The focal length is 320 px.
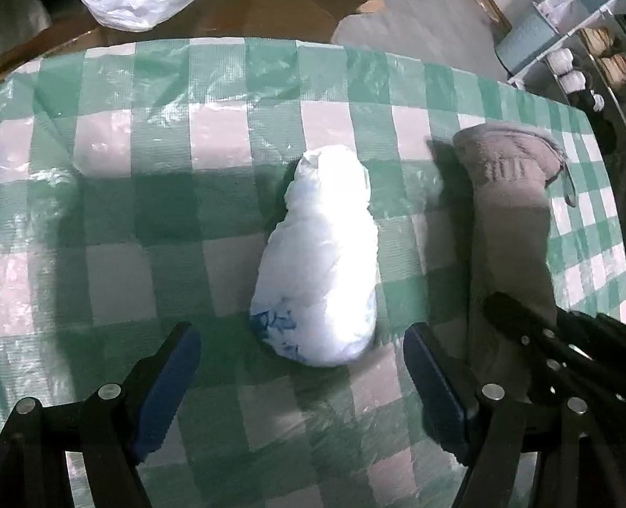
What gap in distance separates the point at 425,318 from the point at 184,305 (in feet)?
0.433

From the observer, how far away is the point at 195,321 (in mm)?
133

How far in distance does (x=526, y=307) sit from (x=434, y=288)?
0.192 feet

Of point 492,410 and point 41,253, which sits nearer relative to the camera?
point 492,410

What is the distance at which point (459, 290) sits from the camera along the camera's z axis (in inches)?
7.55

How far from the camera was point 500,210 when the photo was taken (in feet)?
0.509

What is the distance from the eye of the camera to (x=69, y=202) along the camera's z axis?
4.41 inches

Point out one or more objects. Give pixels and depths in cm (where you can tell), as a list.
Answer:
- shoe rack (617, 60)
- green-and-white checked tablecloth (145, 201): 13.0 cm
- garment (507, 211): 15.3 cm

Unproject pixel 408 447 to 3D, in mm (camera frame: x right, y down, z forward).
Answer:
(58, 116, 161)

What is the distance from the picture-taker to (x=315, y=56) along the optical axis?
15.8 cm

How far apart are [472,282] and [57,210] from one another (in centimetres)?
22.5

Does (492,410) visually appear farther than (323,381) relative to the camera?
No

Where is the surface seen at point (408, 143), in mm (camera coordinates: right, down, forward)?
(60, -68, 185)

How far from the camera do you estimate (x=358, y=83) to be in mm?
170

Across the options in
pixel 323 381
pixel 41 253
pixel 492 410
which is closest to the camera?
pixel 492 410

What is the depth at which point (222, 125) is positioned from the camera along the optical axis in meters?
0.146

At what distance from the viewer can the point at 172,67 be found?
0.132 m

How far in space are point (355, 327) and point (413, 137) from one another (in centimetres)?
12.9
